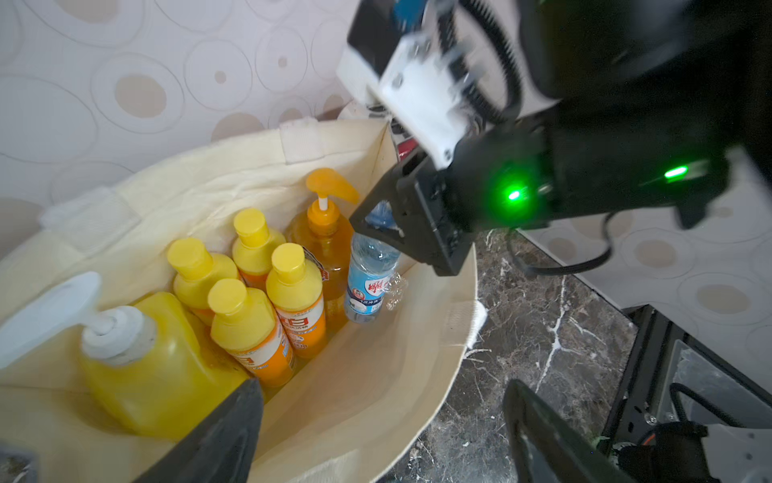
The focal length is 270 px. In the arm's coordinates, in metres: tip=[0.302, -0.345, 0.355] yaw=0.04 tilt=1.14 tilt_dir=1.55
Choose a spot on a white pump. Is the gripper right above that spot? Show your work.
White pump: pixel (119, 333)
Spot straight below the gripper: (359, 433)
Gap right in the picture ≈ -0.162 m
Gap up in the picture ≈ 0.046 m
Picture right, in the arm's axes = (cos(yaw), sin(yaw)) = (cos(0.04), sin(0.04)) = (0.999, 0.040)
Picture up, in the arm's axes = (-sin(yaw), cos(yaw)) = (-0.040, 0.999)
Move = gap right × picture right + gap up × picture up = -0.162 × (0.999, 0.040) + 0.046 × (-0.040, 0.999) = (-0.164, 0.039) m
Goal = tip + move = (0.302, -0.345) + (-0.164, 0.039) = (0.138, -0.306) m
Distance to move = √((-0.164)² + 0.039²) = 0.169 m
Lined up (within 0.02 m)? 0.169 ≥ 0.02, so no
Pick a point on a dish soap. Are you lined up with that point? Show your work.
Dish soap: pixel (159, 373)
Spot straight below the gripper: (359, 433)
Gap right in the picture ≈ -0.150 m
Gap up in the picture ≈ 0.032 m
Picture right, in the arm's axes = (cos(yaw), sin(yaw)) = (cos(0.04), sin(0.04)) = (0.999, 0.040)
Picture up, in the arm's axes = (-sin(yaw), cos(yaw)) = (-0.040, 0.999)
Move = gap right × picture right + gap up × picture up = -0.150 × (0.999, 0.040) + 0.032 × (-0.040, 0.999) = (-0.151, 0.026) m
Goal = tip + move = (0.302, -0.345) + (-0.151, 0.026) = (0.151, -0.319) m
Distance to move = √((-0.151)² + 0.026²) = 0.153 m
Lined up (within 0.02 m)? 0.153 ≥ 0.02, so no
